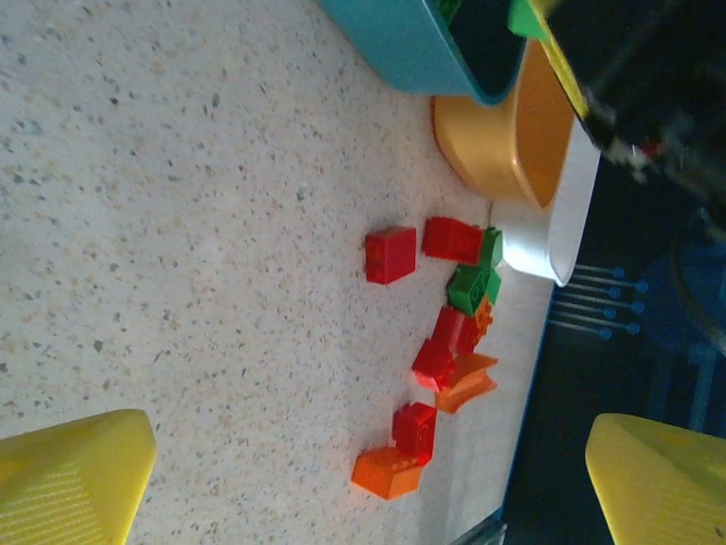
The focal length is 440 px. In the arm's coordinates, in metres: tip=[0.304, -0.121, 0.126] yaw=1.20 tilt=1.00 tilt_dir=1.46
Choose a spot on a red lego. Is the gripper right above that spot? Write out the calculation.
Red lego: pixel (391, 246)
Spot straight below the gripper: (100, 322)
Gap right in the picture ≈ 0.170 m
Gap up in the picture ≈ 0.002 m
Picture right, in the arm's axes = (cos(yaw), sin(yaw)) = (cos(1.20), sin(1.20)) = (0.362, 0.932)
Picture up, in the arm's axes = (-sin(yaw), cos(yaw)) = (-0.932, 0.362)
Move = gap right × picture right + gap up × picture up = 0.170 × (0.362, 0.932) + 0.002 × (-0.932, 0.362) = (0.060, 0.159) m
Goal = tip + move = (0.304, -0.121) + (0.060, 0.159) = (0.364, 0.038) m
Distance to move = √(0.060² + 0.159²) = 0.170 m
Lined up (within 0.02 m)? 0.170 ≥ 0.02, so no
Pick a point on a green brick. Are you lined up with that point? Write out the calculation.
Green brick: pixel (465, 288)
Spot straight below the gripper: (100, 322)
Gap right in the picture ≈ 0.286 m
Gap up in the picture ≈ -0.053 m (measured parallel to the ground, though from here the point appears above the landing spot)
Picture right, in the arm's axes = (cos(yaw), sin(yaw)) = (cos(1.20), sin(1.20)) = (0.362, 0.932)
Picture up, in the arm's axes = (-sin(yaw), cos(yaw)) = (-0.932, 0.362)
Move = gap right × picture right + gap up × picture up = 0.286 × (0.362, 0.932) + (-0.053) × (-0.932, 0.362) = (0.153, 0.247) m
Goal = tip + move = (0.304, -0.121) + (0.153, 0.247) = (0.457, 0.126) m
Distance to move = √(0.153² + 0.247²) = 0.291 m
Lined up (within 0.02 m)? 0.291 ≥ 0.02, so no
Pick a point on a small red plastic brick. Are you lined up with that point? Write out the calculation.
Small red plastic brick: pixel (414, 420)
Spot straight below the gripper: (100, 322)
Gap right in the picture ≈ 0.206 m
Gap up in the picture ≈ -0.142 m
Picture right, in the arm's axes = (cos(yaw), sin(yaw)) = (cos(1.20), sin(1.20)) = (0.362, 0.932)
Picture up, in the arm's axes = (-sin(yaw), cos(yaw)) = (-0.932, 0.362)
Move = gap right × picture right + gap up × picture up = 0.206 × (0.362, 0.932) + (-0.142) × (-0.932, 0.362) = (0.207, 0.141) m
Goal = tip + move = (0.304, -0.121) + (0.207, 0.141) = (0.511, 0.020) m
Distance to move = √(0.207² + 0.141²) = 0.250 m
Lined up (within 0.02 m)? 0.250 ≥ 0.02, so no
